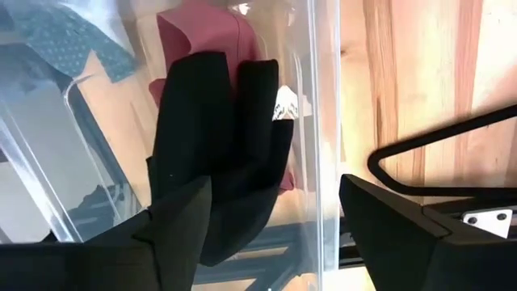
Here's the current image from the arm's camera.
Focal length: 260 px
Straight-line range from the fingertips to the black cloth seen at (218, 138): 3.5 inches.
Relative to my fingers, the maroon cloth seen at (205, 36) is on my left.
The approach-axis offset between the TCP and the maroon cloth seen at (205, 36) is 4.2 inches.
